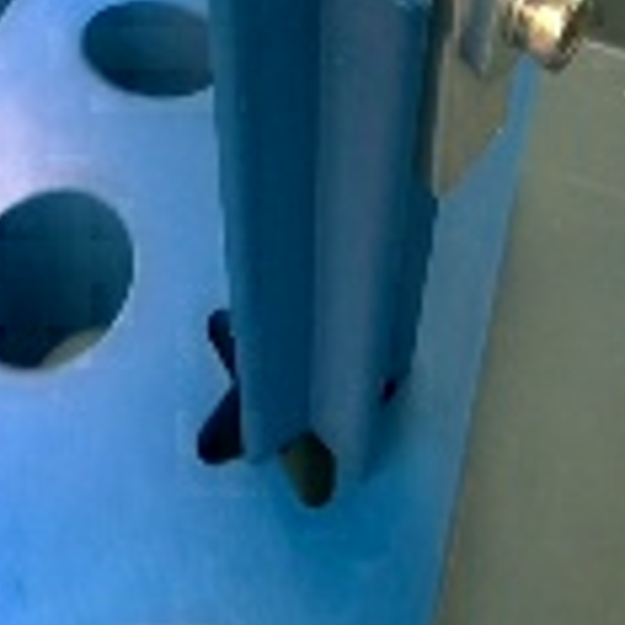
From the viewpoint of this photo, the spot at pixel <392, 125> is 116 millimeters away.
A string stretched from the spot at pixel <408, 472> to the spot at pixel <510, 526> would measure 60 millimeters.
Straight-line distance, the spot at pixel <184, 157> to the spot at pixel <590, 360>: 131 millimeters.
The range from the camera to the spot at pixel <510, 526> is 234 millimeters.
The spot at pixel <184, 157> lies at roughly 228 millimeters from the camera.
